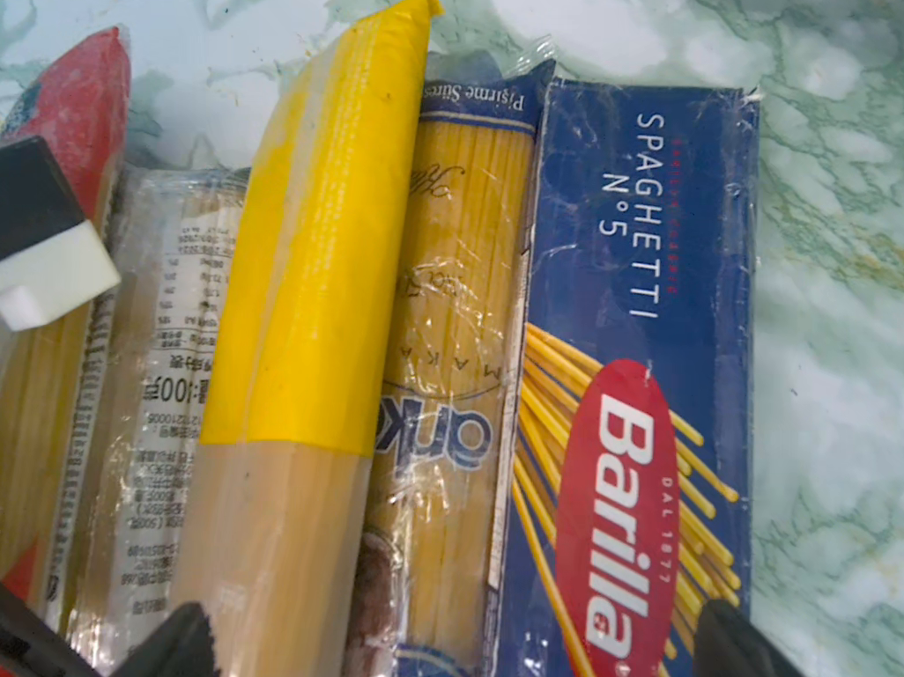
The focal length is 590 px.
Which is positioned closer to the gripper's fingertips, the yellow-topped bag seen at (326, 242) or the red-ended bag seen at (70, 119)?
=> the yellow-topped bag
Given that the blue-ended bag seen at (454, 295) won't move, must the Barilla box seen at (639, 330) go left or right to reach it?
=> left
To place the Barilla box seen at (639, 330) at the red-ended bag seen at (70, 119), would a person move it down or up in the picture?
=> up
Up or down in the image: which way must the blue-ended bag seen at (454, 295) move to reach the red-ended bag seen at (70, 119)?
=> up
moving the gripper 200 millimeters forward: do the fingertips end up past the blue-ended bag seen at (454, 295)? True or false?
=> true
